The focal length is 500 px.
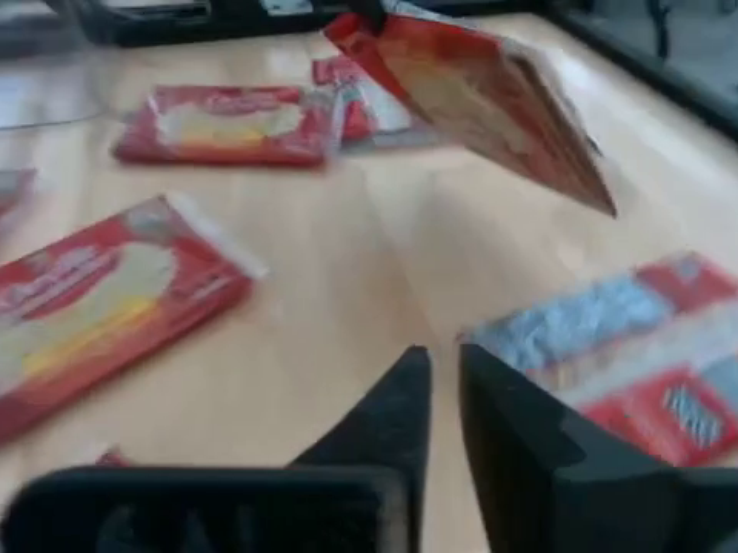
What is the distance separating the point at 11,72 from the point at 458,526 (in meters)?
0.527

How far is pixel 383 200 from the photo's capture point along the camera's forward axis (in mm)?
336

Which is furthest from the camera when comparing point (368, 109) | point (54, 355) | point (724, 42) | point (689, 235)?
point (724, 42)

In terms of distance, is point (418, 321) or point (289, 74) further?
point (289, 74)

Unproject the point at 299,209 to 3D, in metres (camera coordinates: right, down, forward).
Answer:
(-0.046, -0.044, 0.331)

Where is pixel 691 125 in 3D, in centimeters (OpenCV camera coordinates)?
(27.4, -12.9, 40.7)

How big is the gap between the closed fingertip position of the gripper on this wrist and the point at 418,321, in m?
0.152

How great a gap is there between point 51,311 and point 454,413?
203 millimetres

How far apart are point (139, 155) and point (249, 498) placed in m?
0.385

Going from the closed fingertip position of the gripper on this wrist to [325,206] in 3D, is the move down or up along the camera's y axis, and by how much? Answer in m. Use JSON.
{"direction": "up", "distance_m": 0.065}

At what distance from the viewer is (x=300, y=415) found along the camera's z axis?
22.3 cm

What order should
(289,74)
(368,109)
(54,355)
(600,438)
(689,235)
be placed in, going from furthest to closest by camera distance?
(289,74), (368,109), (689,235), (54,355), (600,438)

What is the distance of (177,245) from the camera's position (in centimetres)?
28.7

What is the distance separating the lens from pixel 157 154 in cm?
36.8

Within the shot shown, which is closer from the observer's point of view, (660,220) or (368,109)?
(660,220)

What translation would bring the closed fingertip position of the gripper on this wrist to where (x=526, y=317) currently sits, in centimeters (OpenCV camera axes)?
(6.4, 0.1, 13.8)

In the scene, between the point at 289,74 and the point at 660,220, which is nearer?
the point at 660,220

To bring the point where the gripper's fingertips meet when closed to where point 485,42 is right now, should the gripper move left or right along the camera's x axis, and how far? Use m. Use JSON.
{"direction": "right", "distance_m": 0.034}

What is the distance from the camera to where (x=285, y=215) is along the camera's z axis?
32.6 centimetres

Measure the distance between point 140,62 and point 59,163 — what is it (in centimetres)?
18.7

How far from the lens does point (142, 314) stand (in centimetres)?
24.9

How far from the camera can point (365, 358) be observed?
244 mm

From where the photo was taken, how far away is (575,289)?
0.896 ft

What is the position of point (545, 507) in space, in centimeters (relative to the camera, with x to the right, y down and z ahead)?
(2.2, 2.8, 5.9)

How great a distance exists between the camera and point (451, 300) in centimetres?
27.0

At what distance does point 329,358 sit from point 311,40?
424 mm

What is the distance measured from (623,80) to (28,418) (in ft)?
1.738
